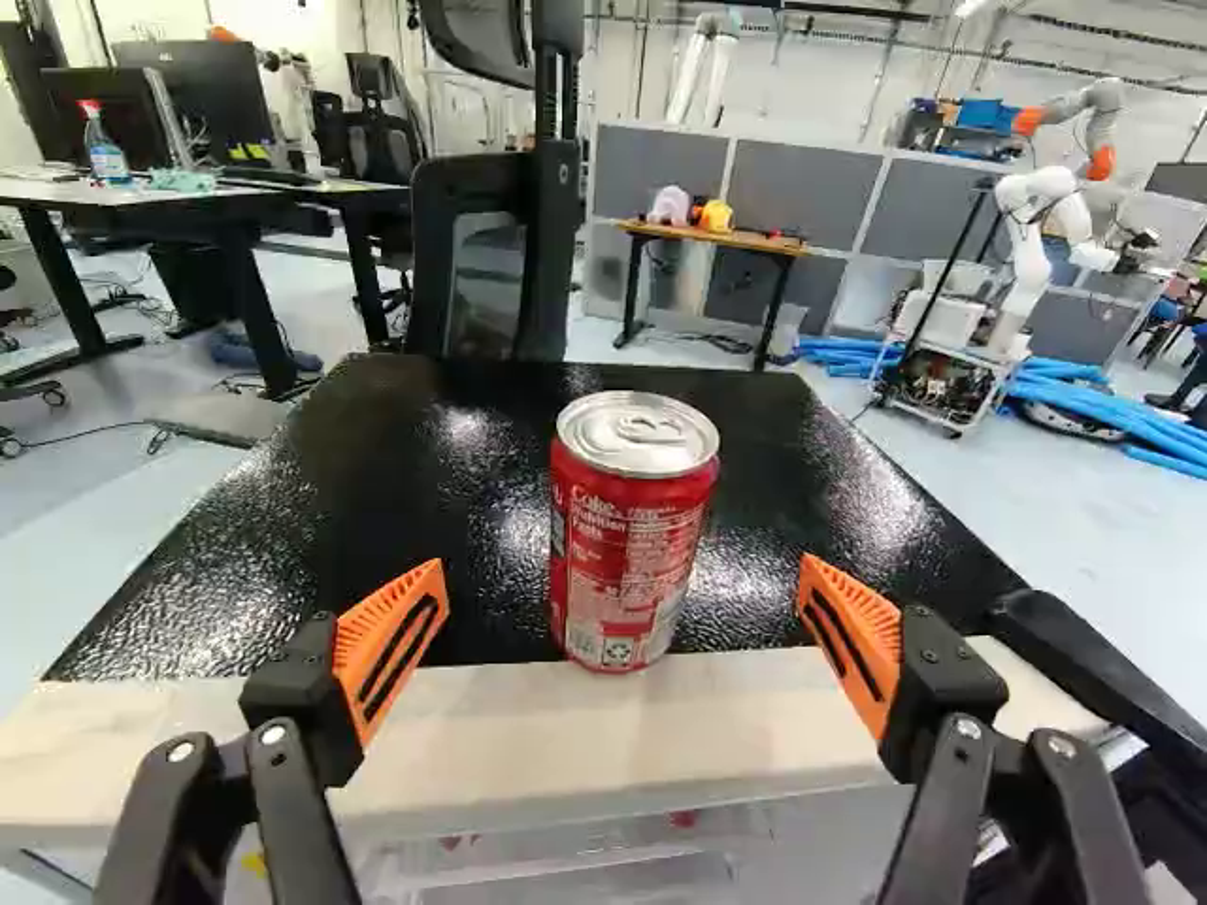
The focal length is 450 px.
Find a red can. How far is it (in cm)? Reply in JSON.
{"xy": [634, 453], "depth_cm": 14.4}
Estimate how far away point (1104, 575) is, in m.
1.567
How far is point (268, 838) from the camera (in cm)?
8.4
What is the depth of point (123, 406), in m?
1.773
